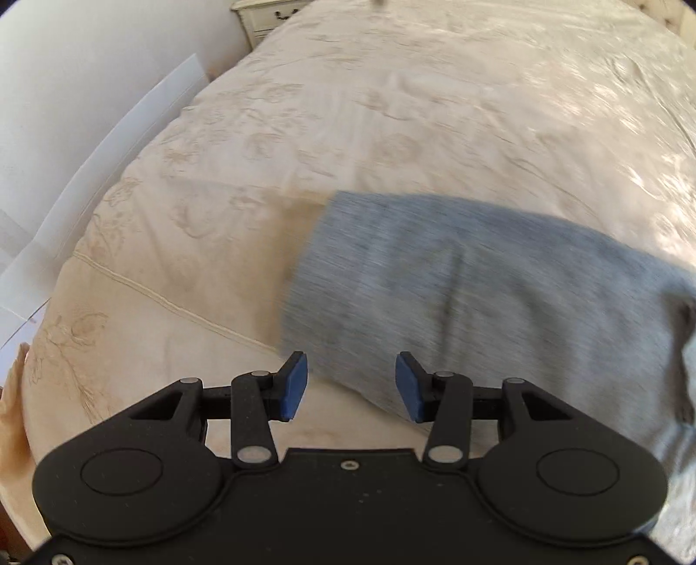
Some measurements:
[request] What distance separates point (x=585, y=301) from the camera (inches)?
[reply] Approx. 8.5 in.
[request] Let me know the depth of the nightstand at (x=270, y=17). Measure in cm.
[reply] Approx. 100.2 cm.
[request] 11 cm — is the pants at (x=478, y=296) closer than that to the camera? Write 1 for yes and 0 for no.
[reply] 0
